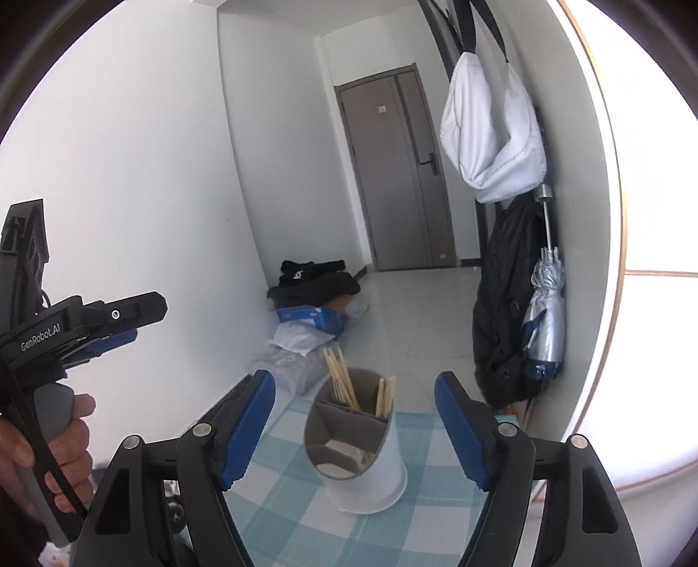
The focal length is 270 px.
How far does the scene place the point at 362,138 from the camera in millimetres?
2212

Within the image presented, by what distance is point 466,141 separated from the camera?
0.382 metres

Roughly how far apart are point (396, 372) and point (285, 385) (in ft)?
1.726

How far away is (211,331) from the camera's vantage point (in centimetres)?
111.2

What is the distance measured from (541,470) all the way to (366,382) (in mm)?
255

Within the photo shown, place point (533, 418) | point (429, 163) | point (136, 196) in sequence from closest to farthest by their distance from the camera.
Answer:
point (533, 418) < point (136, 196) < point (429, 163)

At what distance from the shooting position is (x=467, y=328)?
4.652ft

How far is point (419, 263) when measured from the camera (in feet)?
8.420

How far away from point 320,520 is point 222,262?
1188 mm

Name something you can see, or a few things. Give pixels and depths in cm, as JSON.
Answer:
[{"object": "small table", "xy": [419, 519], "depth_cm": 25.4}, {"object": "holder", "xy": [355, 445], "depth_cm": 30.0}]

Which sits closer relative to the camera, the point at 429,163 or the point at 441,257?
the point at 429,163

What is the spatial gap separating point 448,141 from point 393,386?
42.8 centimetres

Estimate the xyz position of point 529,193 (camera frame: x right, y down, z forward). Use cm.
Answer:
(32.2, -20.4, 39.4)

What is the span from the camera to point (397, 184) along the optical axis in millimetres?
2302

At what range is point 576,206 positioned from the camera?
26.5cm

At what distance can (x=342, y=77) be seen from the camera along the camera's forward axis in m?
1.954

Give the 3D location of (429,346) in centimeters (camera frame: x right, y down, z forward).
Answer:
(37.6, 22.0, 134.8)

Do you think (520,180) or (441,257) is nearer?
(520,180)
